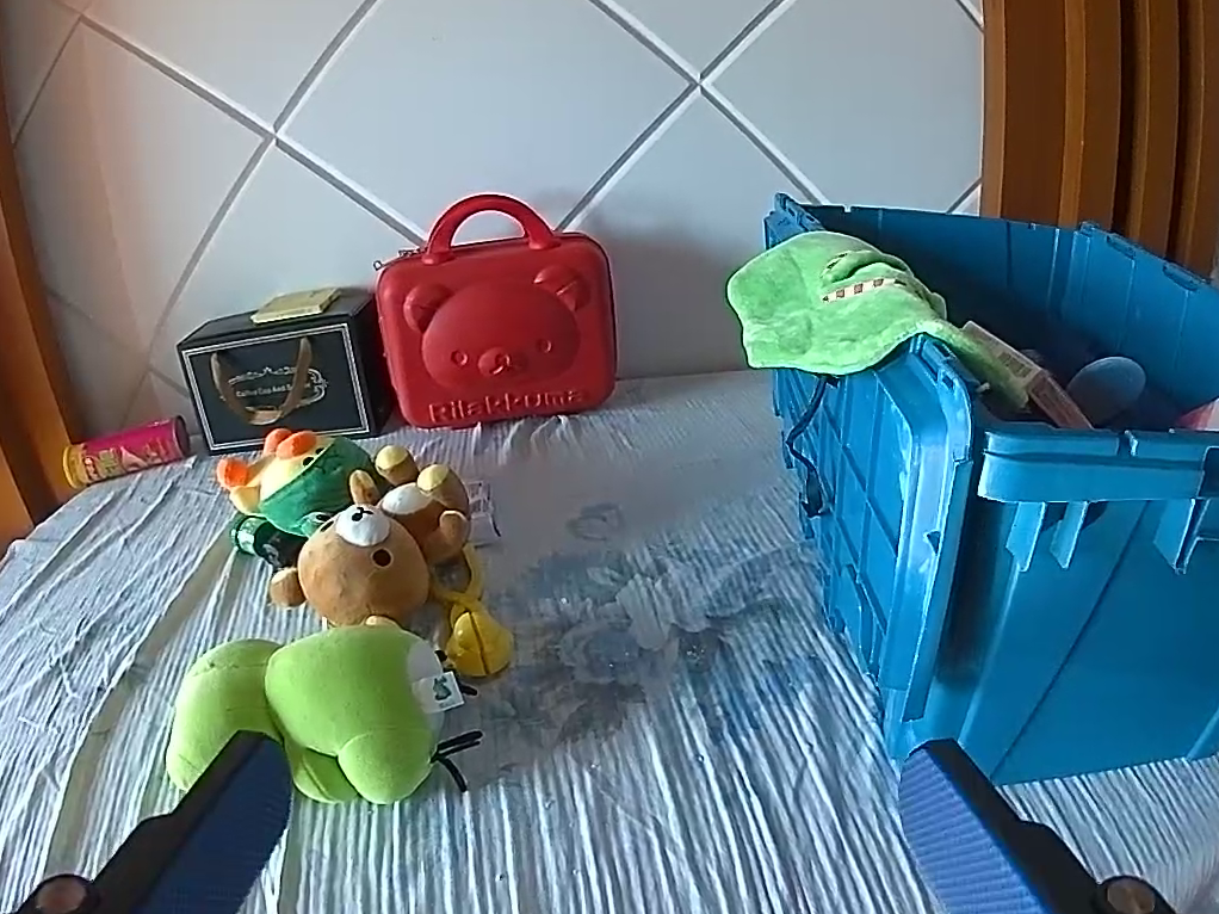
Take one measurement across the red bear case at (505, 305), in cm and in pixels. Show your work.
Real span ≈ 29.4 cm
Edge pixels: (380, 321), (610, 292)
Span in the image = sqrt((610 - 380)^2 + (321 - 292)^2) = 232 px
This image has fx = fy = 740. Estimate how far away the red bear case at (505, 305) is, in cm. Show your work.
Distance from the camera = focal length * real span / span in the image = 740 * 29.4 / 232 = 93.8 cm
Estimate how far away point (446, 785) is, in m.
0.501
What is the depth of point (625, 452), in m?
0.897
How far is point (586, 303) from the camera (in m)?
0.890
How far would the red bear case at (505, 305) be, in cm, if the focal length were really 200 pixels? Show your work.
Distance from the camera = focal length * real span / span in the image = 200 * 29.4 / 232 = 25.3 cm
